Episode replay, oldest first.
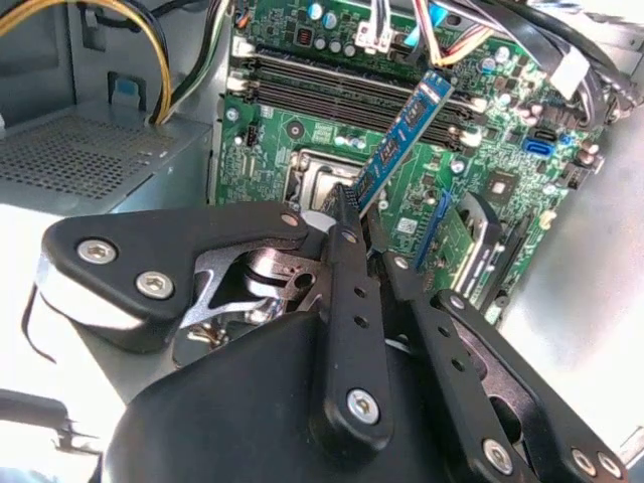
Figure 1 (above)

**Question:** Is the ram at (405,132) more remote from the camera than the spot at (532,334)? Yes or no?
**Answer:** no

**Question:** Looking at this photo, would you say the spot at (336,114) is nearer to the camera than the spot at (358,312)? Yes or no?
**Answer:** no

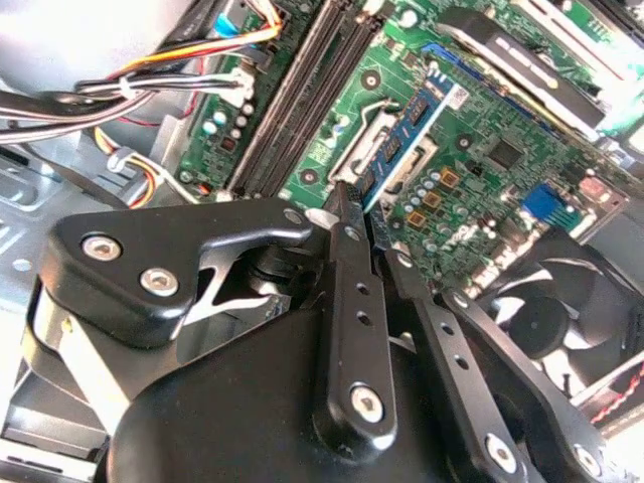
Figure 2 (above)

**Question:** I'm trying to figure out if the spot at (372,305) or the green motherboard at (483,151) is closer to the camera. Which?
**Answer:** the spot at (372,305)

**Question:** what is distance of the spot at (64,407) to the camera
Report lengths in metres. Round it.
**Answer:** about 0.23 metres

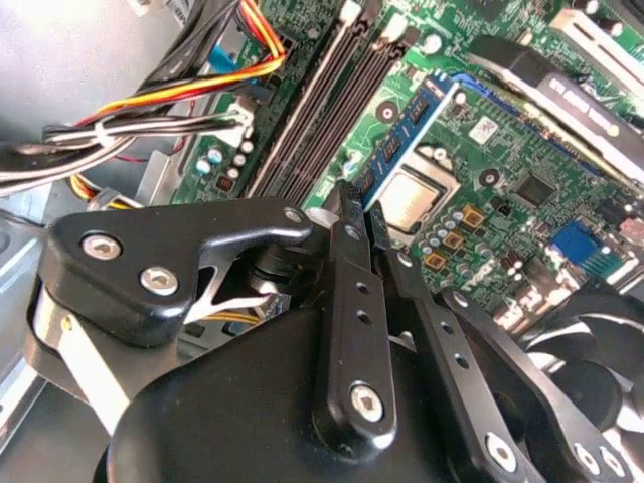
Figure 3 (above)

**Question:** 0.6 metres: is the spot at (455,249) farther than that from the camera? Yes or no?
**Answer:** no

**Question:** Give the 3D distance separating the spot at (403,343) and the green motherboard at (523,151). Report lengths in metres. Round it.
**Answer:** about 0.18 metres

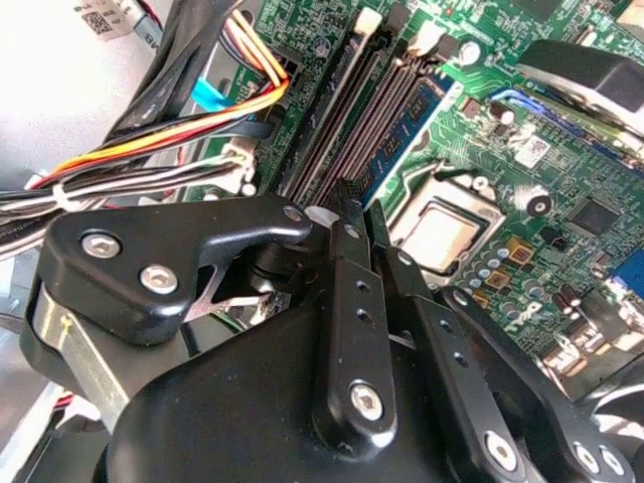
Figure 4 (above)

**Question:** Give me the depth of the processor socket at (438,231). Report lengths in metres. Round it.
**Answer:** about 0.20 metres

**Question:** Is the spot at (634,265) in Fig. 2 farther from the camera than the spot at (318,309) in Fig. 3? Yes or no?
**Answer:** yes

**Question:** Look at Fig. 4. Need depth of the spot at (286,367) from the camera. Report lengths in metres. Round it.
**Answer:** about 0.07 metres

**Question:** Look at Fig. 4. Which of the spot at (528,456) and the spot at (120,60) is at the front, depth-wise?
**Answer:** the spot at (528,456)

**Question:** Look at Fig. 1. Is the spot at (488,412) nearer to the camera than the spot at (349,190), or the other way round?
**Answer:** the spot at (488,412)

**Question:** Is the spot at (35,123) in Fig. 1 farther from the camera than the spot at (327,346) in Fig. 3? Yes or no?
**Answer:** yes

